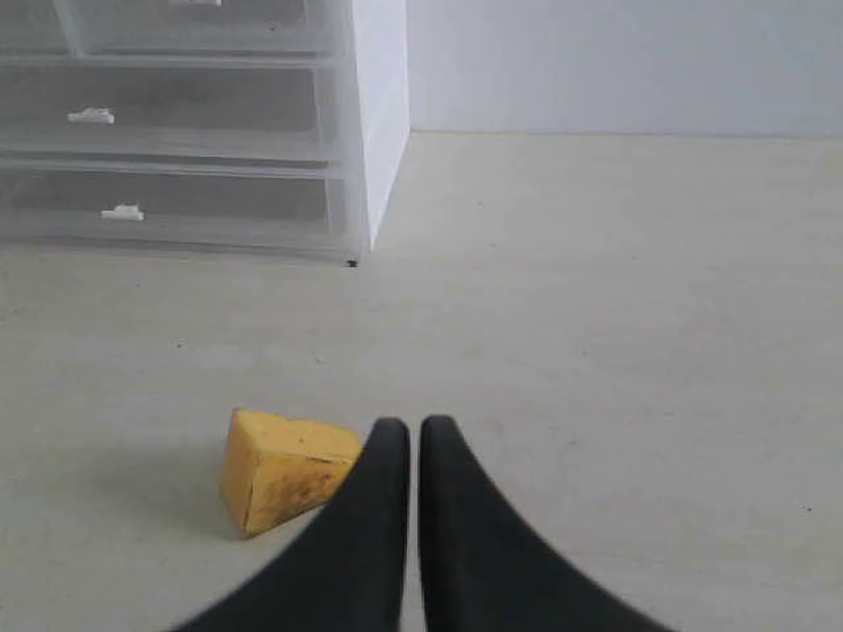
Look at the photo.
tool tip to the sponge @ (283,468) along axis: 5.5 inches
TCP lateral offset to the sponge @ (283,468): Left by 2.2 inches
